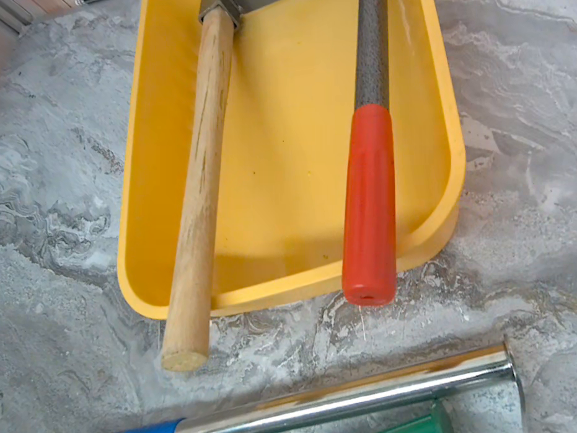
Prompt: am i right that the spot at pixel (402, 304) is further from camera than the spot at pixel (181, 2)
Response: No

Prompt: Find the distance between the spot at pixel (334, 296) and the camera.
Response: 0.309 meters

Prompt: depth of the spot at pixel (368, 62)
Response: 0.261 meters

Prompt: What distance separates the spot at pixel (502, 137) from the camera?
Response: 0.283 meters

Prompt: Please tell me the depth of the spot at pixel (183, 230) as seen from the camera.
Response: 0.287 meters

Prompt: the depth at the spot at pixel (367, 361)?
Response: 0.278 meters

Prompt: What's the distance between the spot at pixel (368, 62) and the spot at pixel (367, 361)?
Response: 0.183 meters

